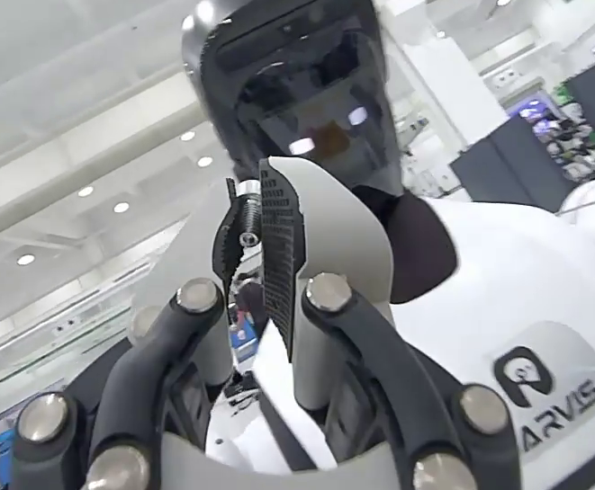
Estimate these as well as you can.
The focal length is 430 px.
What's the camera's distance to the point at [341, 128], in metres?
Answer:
0.323
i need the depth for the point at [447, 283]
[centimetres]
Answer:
31.5
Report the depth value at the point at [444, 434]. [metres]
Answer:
0.068
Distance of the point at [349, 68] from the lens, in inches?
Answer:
12.1
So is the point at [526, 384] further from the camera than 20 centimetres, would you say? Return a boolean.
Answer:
True
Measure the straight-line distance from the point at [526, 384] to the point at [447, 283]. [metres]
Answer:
0.080
